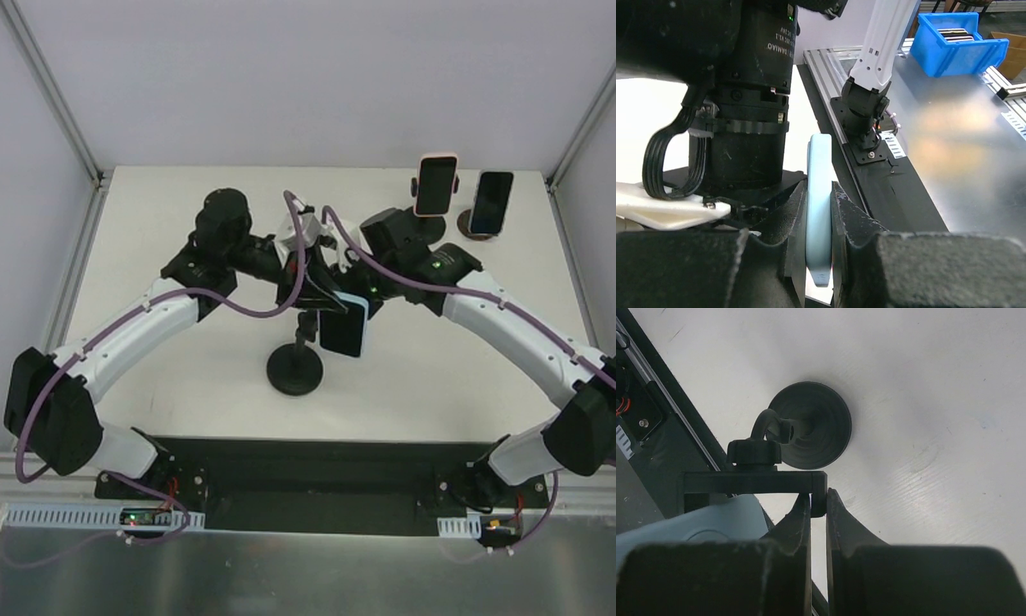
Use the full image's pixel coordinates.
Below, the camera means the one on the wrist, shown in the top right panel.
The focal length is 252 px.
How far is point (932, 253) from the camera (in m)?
0.032
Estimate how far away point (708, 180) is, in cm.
13.3
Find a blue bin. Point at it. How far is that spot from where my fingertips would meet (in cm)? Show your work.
Where the fingertips would meet: pixel (819, 186), depth ≈ 14.9 cm
Blue bin: pixel (962, 42), depth ≈ 64.3 cm
Forward = object depth - fingertip depth = 64.3 - 14.9 = 49.4 cm
Right of the fingertips ≈ 36.3 cm
Down from the fingertips ≈ -31.7 cm
Total distance = √(forward² + right² + down²) = √(49.4² + 36.3² + (-31.7)²) = 69.0 cm
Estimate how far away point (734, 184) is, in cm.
13.4
